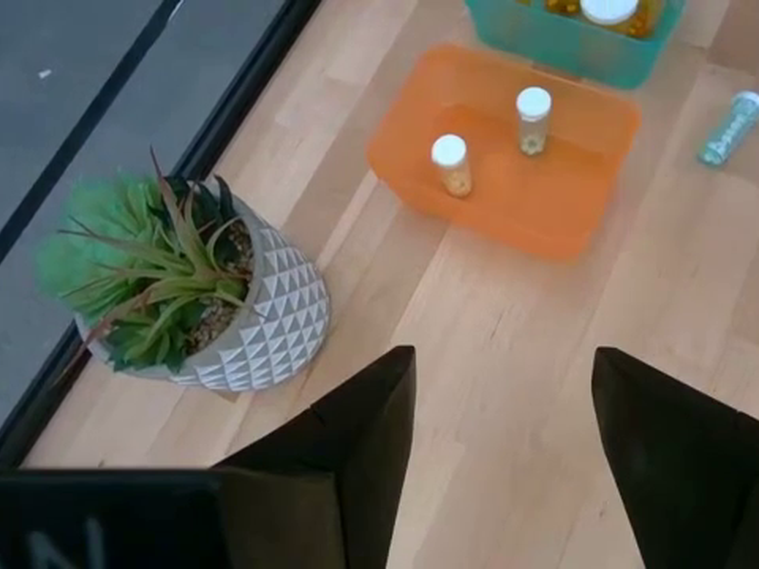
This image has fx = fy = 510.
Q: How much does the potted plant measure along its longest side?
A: 7.3 inches
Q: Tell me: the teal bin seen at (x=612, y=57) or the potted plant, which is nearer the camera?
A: the potted plant
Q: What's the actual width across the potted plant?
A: 4.8 inches
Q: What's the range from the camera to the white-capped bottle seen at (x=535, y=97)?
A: 15.6 inches
